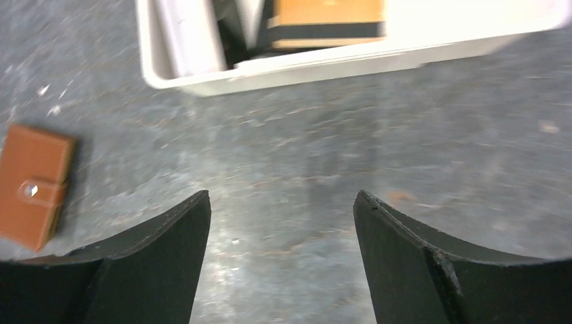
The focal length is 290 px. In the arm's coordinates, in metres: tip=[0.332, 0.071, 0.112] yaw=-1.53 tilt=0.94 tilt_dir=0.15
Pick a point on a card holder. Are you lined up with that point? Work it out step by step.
Card holder: pixel (38, 150)
Spot straight below the gripper: (299, 187)
Offset right in the picture: about -0.236 m
Offset up in the picture: about 0.033 m
Picture right, in the arm's axes = (cos(yaw), sin(yaw)) = (cos(-1.53), sin(-1.53)) = (0.041, -0.999)
Picture up, in the arm's axes = (-sin(yaw), cos(yaw)) = (0.999, 0.041)
Move = offset right * picture right + offset up * picture up = -0.236 * (0.041, -0.999) + 0.033 * (0.999, 0.041) = (0.023, 0.237) m
Target = tip + move = (0.332, 0.071) + (0.023, 0.237) = (0.355, 0.308) m
Distance to move = sqrt(0.023^2 + 0.237^2) = 0.238 m
Lined up (within 0.02 m)? 0.238 >= 0.02, so no
